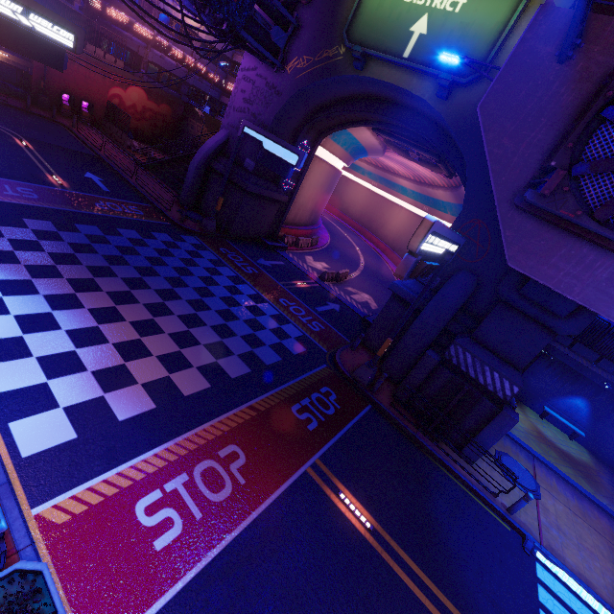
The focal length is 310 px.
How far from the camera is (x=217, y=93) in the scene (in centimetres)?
3919

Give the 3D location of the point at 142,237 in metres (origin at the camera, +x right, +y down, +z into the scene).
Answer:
(-8.71, -3.68, 16.25)

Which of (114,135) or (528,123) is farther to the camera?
(114,135)

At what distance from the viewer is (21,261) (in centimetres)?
1062

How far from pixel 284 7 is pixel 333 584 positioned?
2607 cm

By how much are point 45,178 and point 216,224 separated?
9754 mm

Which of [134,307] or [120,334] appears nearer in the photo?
[120,334]

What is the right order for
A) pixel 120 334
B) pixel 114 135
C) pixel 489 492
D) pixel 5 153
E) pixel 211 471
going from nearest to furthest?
pixel 211 471, pixel 120 334, pixel 489 492, pixel 5 153, pixel 114 135

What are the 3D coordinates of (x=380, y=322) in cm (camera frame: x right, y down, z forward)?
(396, 85, 1658)

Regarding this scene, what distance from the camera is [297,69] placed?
1838 centimetres

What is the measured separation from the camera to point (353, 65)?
53.1 feet

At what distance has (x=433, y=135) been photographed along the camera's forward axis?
669 inches

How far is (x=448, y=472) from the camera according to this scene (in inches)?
460

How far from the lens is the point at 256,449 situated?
866cm

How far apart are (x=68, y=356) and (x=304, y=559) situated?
791 cm

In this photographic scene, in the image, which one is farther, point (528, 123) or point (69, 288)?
point (69, 288)

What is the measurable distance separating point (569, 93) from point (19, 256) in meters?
17.7

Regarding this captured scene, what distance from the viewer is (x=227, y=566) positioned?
20.1ft

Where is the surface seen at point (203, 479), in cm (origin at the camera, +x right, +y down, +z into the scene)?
(-246, 411, 732)

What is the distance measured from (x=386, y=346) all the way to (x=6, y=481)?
11.6 metres

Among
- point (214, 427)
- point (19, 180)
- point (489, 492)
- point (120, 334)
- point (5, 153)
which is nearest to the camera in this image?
point (214, 427)

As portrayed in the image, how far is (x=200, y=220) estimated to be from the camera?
21859 mm

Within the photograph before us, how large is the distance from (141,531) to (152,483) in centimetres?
94
